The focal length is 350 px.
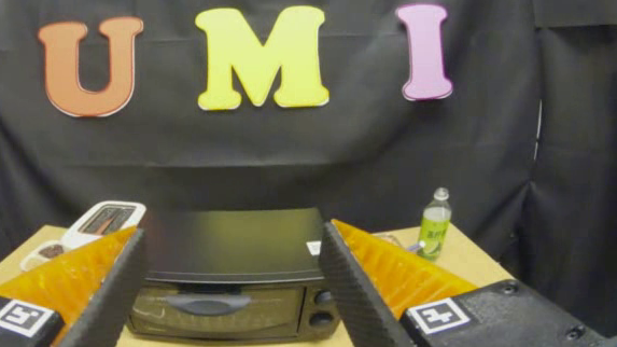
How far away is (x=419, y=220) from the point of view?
1.114m

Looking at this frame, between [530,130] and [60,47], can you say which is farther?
[530,130]

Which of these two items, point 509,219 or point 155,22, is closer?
point 155,22

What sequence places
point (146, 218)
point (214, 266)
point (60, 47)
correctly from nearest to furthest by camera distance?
point (214, 266), point (146, 218), point (60, 47)

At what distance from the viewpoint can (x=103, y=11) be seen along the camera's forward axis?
75.5 cm

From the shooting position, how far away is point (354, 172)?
3.332ft

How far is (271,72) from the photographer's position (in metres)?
0.906

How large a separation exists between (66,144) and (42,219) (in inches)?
13.48

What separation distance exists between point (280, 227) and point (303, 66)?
1.770 feet

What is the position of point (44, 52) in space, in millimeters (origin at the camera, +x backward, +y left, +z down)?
(-754, 784, -380)

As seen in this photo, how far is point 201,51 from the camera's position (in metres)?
0.855

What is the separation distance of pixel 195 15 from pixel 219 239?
2.273 feet

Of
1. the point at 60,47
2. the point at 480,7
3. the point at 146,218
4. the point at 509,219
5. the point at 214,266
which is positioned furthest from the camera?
the point at 509,219

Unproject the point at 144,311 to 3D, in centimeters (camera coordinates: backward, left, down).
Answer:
(-46.0, 23.1, 26.5)

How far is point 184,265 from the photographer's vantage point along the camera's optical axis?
0.469m

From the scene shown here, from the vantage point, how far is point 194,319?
477mm

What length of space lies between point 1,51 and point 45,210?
0.623 m

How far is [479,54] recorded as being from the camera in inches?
37.96

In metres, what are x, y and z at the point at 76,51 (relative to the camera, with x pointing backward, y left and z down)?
(-0.770, 0.657, -0.376)

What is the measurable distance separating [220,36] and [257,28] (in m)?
0.108

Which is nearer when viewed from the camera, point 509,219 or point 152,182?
point 152,182

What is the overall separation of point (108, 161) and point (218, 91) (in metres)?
0.399

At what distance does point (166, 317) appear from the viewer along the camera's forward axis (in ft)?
1.538
